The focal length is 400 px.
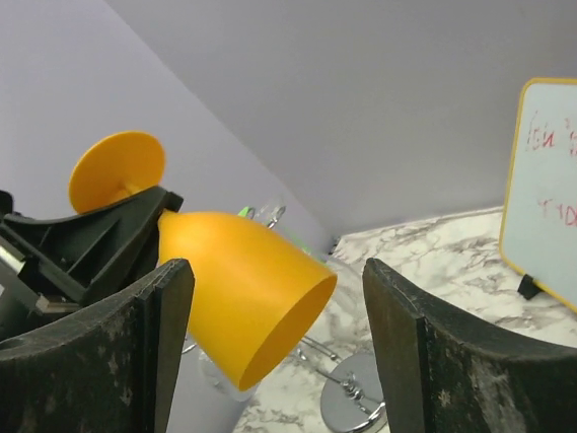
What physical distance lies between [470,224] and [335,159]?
1.021 feet

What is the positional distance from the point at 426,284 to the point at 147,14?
77.9cm

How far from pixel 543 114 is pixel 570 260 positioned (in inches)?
7.65

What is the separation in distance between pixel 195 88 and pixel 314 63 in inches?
13.53

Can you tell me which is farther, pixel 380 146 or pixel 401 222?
pixel 401 222

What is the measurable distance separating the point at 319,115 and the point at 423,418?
2.520 ft

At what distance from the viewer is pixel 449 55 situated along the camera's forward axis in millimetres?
588

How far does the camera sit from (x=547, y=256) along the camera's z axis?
53.8 cm

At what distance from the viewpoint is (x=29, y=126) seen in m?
0.723

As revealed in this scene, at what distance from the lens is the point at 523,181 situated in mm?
569

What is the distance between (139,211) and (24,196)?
0.580 metres

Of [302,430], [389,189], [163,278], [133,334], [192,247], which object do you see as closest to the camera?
[133,334]

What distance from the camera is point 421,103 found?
2.214ft

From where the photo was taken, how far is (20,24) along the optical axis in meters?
0.742

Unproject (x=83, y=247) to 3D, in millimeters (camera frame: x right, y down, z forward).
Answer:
(-136, 21, 263)

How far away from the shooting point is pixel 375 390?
24.81 inches

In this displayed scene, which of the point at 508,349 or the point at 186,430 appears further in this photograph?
the point at 186,430

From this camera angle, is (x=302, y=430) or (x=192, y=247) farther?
(x=302, y=430)

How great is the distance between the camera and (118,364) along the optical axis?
3.43 inches

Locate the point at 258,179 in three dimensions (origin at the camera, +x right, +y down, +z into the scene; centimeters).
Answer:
(-7.7, -9.3, 101.7)

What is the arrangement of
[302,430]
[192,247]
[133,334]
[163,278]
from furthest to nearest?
[302,430] → [192,247] → [163,278] → [133,334]

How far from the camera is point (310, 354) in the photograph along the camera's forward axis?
823 millimetres

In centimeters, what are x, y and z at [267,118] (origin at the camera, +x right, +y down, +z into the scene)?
(-4.8, -22.0, 89.1)
